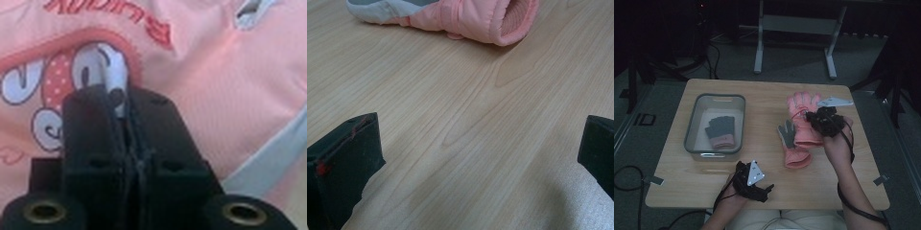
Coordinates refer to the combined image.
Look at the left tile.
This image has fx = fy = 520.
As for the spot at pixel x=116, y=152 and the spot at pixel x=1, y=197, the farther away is the spot at pixel x=1, y=197.
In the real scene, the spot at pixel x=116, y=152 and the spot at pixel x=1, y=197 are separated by 0.044 meters, point to point.
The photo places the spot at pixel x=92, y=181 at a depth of 0.077 meters.
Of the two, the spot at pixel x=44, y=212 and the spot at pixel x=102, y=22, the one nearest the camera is the spot at pixel x=44, y=212.
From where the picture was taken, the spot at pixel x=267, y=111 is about 0.116 meters away.
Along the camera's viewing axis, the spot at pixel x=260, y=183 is 0.122 meters out.
